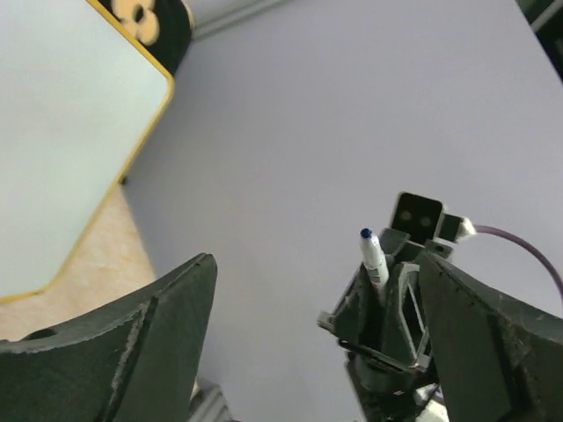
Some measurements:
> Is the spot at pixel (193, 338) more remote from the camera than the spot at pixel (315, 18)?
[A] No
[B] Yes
[A]
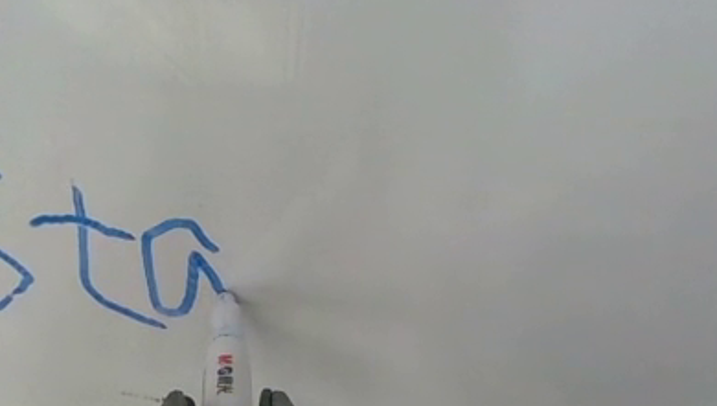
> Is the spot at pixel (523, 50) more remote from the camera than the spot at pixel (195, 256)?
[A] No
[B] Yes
[A]
